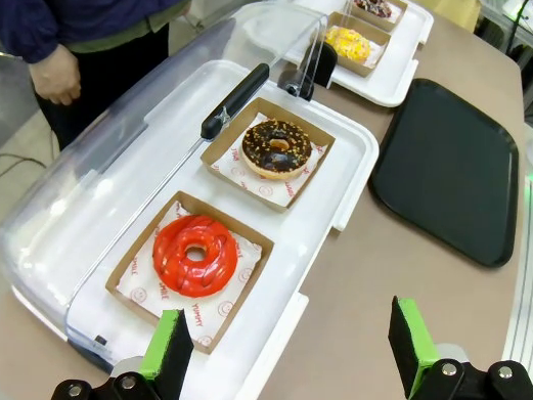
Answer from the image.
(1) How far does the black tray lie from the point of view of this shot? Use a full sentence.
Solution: Looking through the camera, the black tray is about 21.8 inches away.
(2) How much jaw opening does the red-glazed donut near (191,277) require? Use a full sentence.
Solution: A gripper closing on the red-glazed donut near (191,277) needs an opening of about 3.5 inches.
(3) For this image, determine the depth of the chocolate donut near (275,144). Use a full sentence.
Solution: In camera coordinates, the chocolate donut near (275,144) has a depth of 19.2 inches.
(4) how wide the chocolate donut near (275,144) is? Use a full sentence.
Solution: Side to side, the width of the chocolate donut near (275,144) is about 3.5 inches.
